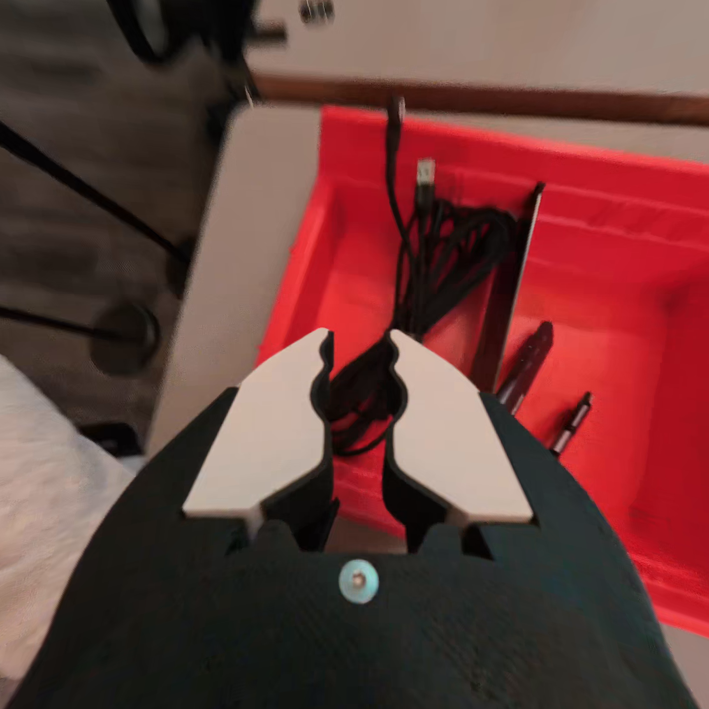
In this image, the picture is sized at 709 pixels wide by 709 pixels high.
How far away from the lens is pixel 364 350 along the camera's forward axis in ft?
0.881

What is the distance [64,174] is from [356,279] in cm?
73.6

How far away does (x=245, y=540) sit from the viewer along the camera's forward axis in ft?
0.213

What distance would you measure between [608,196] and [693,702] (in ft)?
0.742

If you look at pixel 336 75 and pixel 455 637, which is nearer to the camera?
pixel 455 637

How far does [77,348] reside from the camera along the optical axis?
1.123 meters

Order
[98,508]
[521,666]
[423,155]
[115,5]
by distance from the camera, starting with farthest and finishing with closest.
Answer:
[115,5] → [98,508] → [423,155] → [521,666]

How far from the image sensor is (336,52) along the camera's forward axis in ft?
1.031

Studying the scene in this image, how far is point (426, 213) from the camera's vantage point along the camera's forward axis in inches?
8.32

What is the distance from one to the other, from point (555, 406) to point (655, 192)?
145 millimetres

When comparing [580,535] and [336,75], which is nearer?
[580,535]

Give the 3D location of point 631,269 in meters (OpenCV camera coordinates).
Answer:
(0.206, -0.063, 0.241)

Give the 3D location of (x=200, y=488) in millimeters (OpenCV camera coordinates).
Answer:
(-31, 27, 68)

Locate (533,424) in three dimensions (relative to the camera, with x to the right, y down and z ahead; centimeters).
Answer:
(13.5, 5.2, 24.6)

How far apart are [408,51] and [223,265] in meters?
0.263

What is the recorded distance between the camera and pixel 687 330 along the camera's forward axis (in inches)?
8.88

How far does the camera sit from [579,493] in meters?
0.068

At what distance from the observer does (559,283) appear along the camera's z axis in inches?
10.20

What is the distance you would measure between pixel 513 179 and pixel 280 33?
296 millimetres

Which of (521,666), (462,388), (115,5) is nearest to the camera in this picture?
(521,666)

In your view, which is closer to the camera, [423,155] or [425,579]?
[425,579]

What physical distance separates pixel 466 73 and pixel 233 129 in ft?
0.730

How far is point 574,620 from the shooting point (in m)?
0.047
